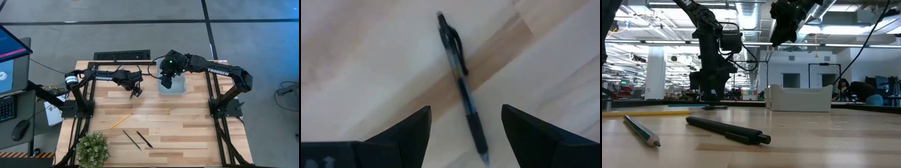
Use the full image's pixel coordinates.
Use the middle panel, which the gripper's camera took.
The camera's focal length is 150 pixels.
**Question:** In the wrist camera image, what side-to-side and up-down translation aligns the tool tip with the black pen at x=460, y=84, in centimeters? Reply in plain English.
**Answer:** 0.3 centimeters to the left and 1.0 centimeters up in the tool frame.

**Question:** How much more forward travel do the fingers need to be level with the black pen at x=460, y=84, in centimeters? Tell me briefly.
**Answer:** Something like 3.1 centimeters.

